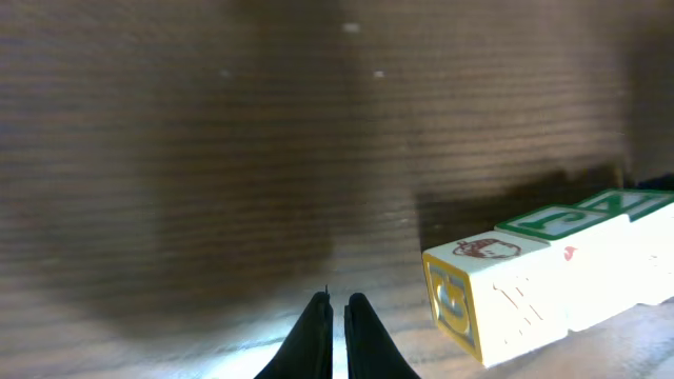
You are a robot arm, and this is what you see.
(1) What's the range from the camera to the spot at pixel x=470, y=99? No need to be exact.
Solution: 13cm
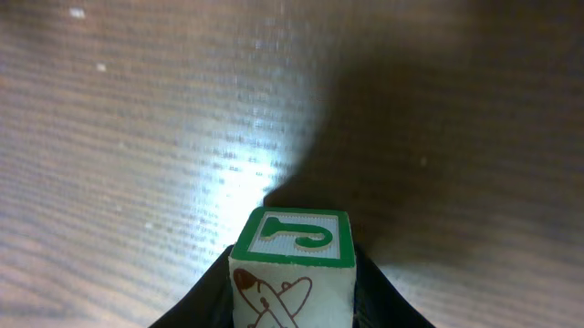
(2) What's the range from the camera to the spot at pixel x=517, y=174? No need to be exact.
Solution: 8cm
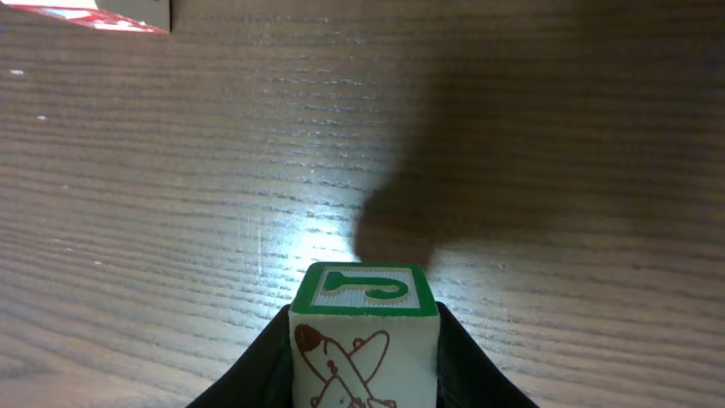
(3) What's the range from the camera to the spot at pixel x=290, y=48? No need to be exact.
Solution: 11cm
